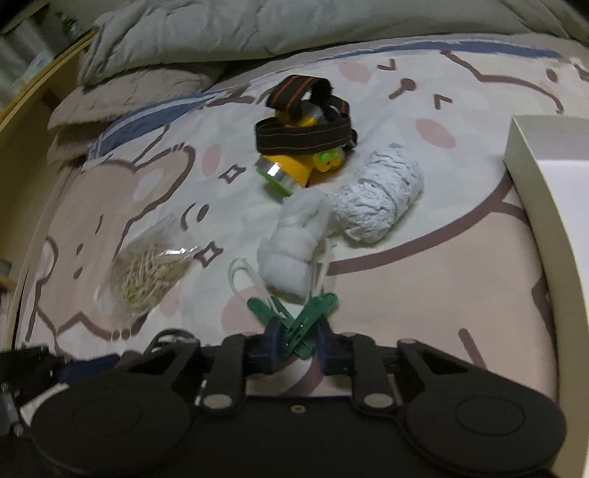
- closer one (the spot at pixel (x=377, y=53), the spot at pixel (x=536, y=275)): The spot at pixel (x=536, y=275).
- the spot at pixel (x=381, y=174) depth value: 17 centimetres.
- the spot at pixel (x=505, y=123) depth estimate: 20 centimetres.
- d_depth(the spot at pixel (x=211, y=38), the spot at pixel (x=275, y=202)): 12 centimetres.
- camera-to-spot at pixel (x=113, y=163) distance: 40 centimetres.
